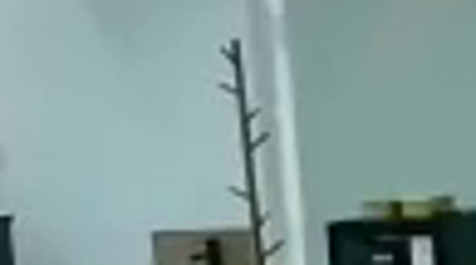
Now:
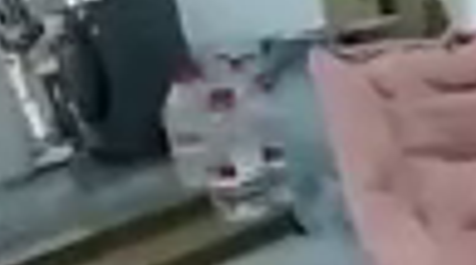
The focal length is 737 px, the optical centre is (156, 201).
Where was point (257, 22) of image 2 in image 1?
out of view
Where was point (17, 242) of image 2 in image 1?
out of view
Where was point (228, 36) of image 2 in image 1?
out of view
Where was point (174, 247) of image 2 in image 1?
out of view
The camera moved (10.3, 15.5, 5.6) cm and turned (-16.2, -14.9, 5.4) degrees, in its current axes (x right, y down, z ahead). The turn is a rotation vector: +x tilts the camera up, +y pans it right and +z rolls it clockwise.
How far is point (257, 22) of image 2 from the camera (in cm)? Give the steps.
In image 1: out of view, so can't triangulate
Depth by eye ≈ 376.4 cm
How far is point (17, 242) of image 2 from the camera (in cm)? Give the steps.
In image 1: out of view, so can't triangulate
Depth by eye ≈ 314.2 cm
